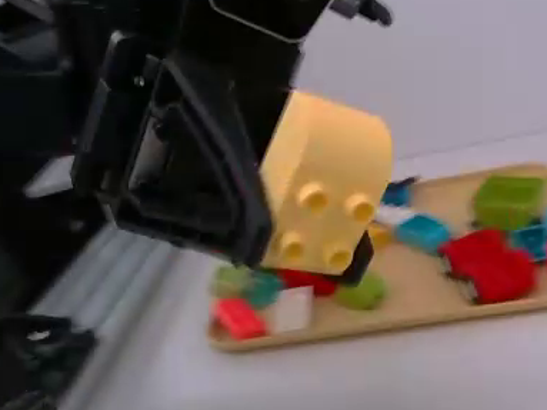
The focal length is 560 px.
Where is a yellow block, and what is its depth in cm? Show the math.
Pixel: (332, 156)
Endpoints: (292, 268), (348, 108)
Span in the image = sqrt((348 - 292)^2 + (268 - 108)^2) = 170 px
Real span: about 4.9 cm
Depth = focal length * real span / span in the image = 560 * 4.9 / 170 = 16.1 cm
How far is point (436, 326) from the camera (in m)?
0.483
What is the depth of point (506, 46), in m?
0.733
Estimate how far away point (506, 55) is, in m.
0.738
